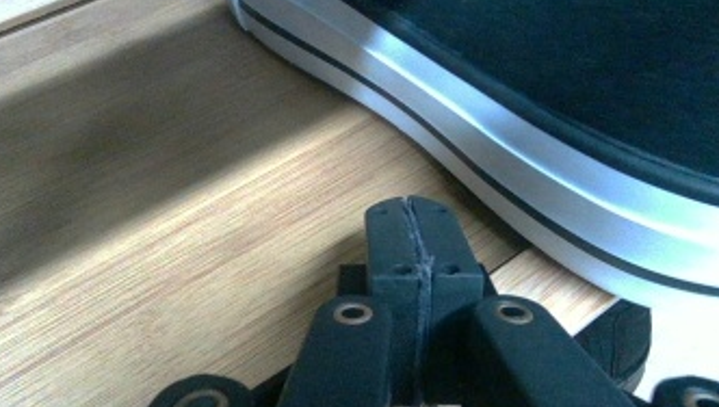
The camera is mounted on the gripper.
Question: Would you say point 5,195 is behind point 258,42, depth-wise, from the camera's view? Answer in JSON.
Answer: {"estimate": false}

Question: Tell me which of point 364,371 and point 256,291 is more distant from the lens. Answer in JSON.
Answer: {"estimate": "point 256,291"}

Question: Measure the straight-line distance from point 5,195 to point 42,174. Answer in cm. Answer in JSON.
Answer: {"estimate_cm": 1.1}

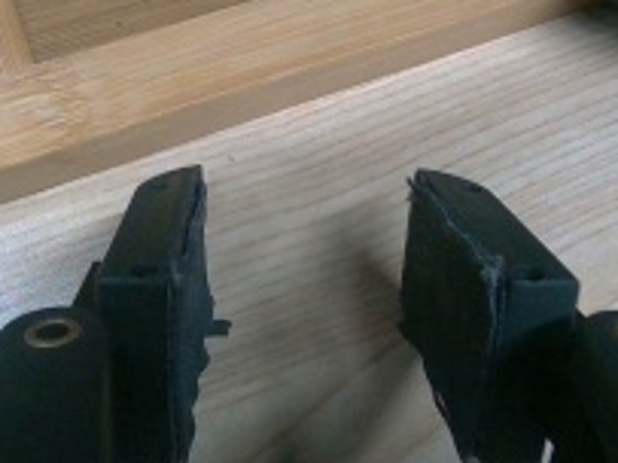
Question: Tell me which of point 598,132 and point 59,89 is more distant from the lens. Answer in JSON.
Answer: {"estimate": "point 598,132"}

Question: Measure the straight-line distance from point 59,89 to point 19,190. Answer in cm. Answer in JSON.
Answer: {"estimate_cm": 1.9}

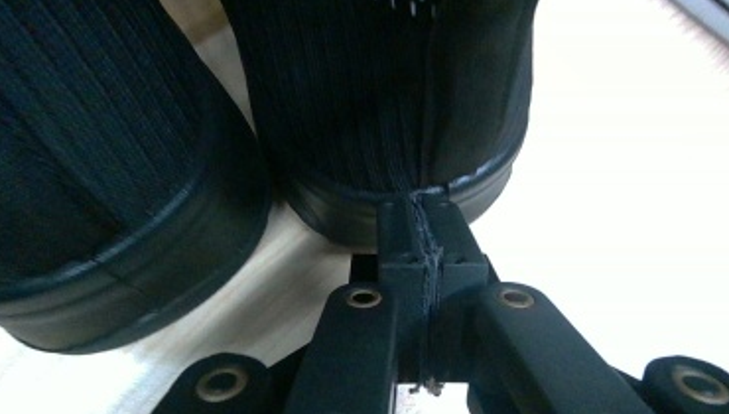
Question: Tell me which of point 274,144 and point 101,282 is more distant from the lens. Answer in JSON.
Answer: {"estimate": "point 274,144"}

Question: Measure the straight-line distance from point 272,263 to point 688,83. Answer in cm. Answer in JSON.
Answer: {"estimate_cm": 17.9}

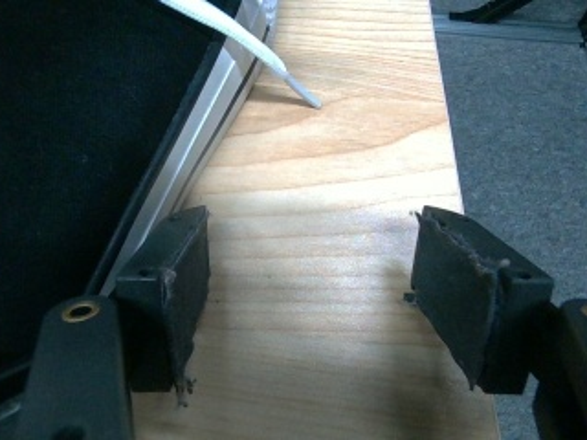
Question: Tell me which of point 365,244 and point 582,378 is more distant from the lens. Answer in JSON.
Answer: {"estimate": "point 365,244"}

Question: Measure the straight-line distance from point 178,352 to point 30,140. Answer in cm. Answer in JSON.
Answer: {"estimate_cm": 4.7}

